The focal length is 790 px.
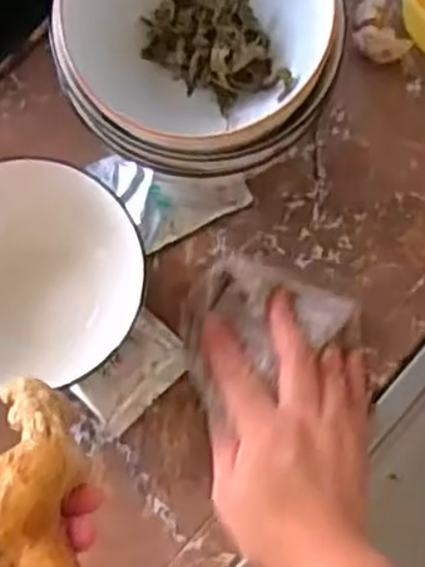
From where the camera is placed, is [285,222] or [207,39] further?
[285,222]

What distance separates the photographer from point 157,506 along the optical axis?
46.1 cm

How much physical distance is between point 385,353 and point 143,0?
0.815ft

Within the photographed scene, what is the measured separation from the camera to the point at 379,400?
1.523ft

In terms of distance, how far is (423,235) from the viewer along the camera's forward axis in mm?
494

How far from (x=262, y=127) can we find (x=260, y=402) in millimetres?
148

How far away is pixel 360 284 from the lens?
488 mm

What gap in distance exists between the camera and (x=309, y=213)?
0.497 meters

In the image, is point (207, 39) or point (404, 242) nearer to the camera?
point (207, 39)

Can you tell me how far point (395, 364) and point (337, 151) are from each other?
141 mm

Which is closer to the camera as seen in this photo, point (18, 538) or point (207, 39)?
point (18, 538)

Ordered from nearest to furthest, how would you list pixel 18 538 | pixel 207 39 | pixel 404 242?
pixel 18 538 < pixel 207 39 < pixel 404 242

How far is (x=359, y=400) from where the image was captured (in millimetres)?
447

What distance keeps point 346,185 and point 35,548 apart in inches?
11.75

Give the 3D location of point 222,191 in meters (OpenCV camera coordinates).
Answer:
(0.007, -0.056, 0.493)

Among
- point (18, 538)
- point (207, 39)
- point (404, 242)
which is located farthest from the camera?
point (404, 242)

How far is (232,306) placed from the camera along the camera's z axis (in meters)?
0.471

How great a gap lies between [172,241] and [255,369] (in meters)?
0.102

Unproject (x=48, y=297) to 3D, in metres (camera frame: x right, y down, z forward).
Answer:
(-0.099, 0.010, 0.483)

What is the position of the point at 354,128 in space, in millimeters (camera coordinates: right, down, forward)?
(91, -98, 509)

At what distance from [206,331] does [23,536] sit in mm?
180

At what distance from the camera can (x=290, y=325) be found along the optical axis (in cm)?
45.6

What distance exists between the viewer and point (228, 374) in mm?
440
